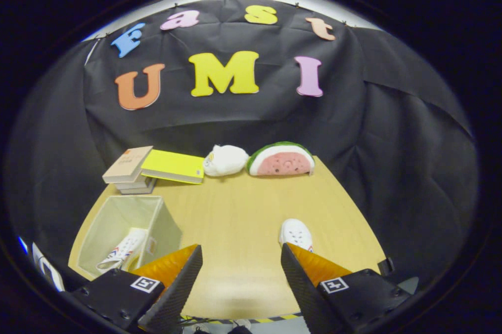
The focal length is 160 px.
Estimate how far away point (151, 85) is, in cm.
59.8
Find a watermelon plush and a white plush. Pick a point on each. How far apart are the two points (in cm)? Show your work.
Watermelon plush: at (281, 160), depth ≈ 62.8 cm
White plush: at (225, 160), depth ≈ 63.1 cm
Gap across the image ≈ 22.7 cm
Depth gap = 63.1 − 62.8 = 0.3 cm
Total distance = √(gap across the image² + depth gap²) = √(22.7² + 0.3²) = 22.7 cm
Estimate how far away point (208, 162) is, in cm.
64.7
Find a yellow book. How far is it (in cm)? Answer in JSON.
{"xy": [173, 167], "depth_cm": 60.3}
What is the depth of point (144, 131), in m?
0.76
